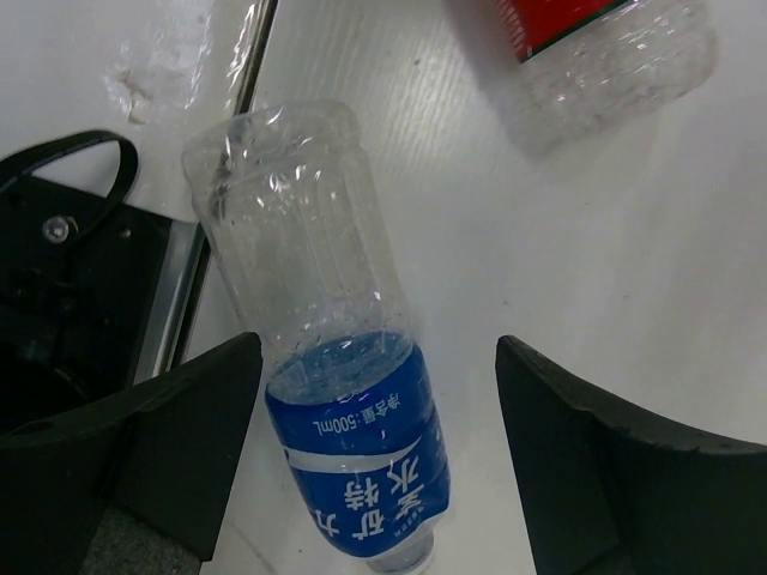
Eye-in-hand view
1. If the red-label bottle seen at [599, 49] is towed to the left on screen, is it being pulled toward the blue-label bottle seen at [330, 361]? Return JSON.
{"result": "yes"}
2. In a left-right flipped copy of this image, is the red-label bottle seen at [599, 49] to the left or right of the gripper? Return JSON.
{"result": "left"}
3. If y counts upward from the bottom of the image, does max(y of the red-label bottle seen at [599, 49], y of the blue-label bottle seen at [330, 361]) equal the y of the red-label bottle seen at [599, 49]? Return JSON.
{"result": "yes"}
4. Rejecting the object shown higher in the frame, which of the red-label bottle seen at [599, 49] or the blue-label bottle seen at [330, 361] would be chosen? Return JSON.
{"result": "the blue-label bottle"}
